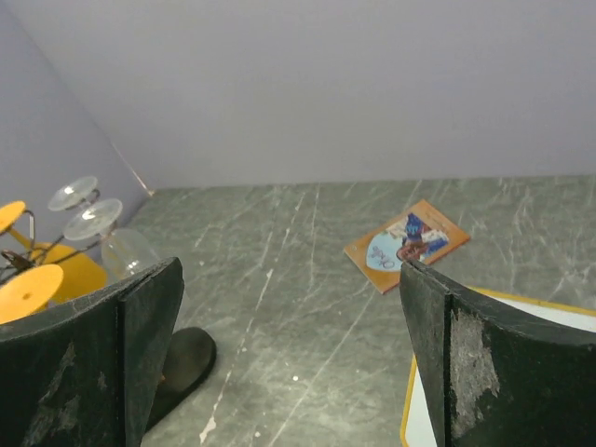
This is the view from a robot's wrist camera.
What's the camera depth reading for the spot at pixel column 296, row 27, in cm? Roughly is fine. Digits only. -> 65
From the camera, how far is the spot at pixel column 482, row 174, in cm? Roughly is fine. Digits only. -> 77
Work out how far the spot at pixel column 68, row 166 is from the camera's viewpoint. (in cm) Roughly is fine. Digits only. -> 90
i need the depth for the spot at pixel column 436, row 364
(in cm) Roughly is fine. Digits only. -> 11
